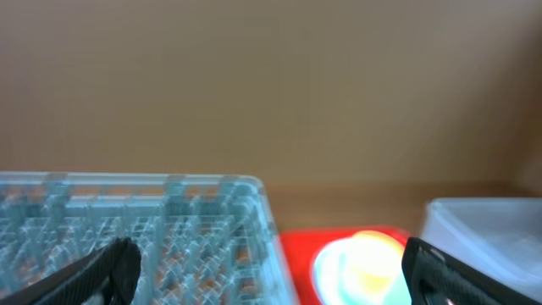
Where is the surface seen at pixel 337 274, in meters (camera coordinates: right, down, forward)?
(0.104, 0.191, 0.431)

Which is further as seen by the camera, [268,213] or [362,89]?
[362,89]

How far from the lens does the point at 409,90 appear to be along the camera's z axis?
66.9 centimetres

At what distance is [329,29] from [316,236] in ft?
1.388

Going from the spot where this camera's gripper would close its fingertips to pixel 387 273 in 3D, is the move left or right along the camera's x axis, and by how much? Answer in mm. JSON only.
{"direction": "right", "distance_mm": 156}

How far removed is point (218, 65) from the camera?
565 millimetres

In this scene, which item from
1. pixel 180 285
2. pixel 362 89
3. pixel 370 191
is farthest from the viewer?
pixel 370 191

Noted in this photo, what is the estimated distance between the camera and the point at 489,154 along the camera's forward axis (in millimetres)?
805

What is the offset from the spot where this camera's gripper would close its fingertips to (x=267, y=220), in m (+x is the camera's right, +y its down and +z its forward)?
(-0.005, 0.067, 0.315)

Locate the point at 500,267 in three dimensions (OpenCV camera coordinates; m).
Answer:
(0.325, 0.161, 0.385)

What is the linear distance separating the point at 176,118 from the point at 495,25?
0.766 metres

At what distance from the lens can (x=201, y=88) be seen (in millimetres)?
578

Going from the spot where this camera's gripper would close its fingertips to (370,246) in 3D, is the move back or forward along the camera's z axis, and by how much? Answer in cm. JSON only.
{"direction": "forward", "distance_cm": 30.0}

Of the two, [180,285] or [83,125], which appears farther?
[83,125]

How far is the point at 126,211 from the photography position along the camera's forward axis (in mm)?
472

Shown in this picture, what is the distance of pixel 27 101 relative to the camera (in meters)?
0.526

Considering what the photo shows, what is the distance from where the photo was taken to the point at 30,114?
538 mm

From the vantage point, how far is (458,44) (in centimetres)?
63.9

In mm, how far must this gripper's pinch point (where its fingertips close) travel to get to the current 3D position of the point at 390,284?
363

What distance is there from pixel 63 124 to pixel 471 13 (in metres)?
0.916

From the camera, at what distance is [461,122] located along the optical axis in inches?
29.08

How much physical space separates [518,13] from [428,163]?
40.3 centimetres

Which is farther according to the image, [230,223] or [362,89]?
[362,89]

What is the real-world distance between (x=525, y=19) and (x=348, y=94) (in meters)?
0.454

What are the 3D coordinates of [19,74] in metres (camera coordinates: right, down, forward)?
(-0.466, -0.147, 0.504)

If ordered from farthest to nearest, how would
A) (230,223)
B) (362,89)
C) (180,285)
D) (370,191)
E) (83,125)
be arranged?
(370,191)
(362,89)
(83,125)
(230,223)
(180,285)

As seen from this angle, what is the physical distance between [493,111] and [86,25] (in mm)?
977
